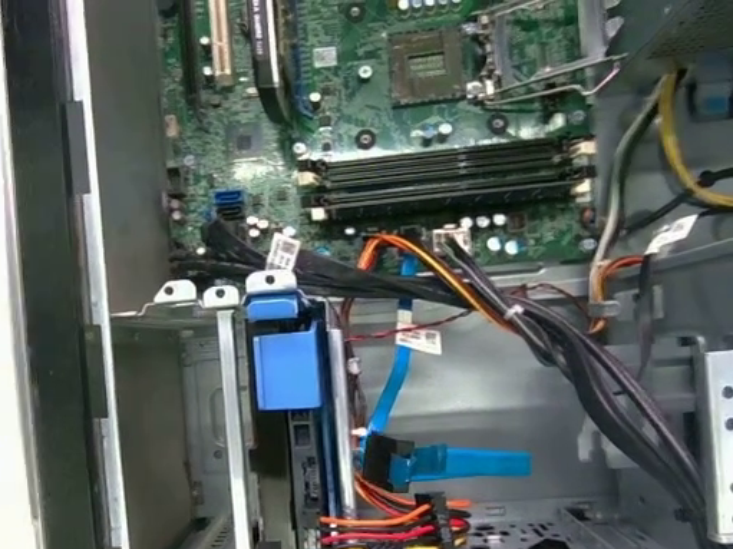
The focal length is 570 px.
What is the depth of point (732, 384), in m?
0.176
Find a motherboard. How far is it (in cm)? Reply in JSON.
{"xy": [330, 122], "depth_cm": 33.3}
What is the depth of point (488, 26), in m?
0.318
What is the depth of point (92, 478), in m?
0.190
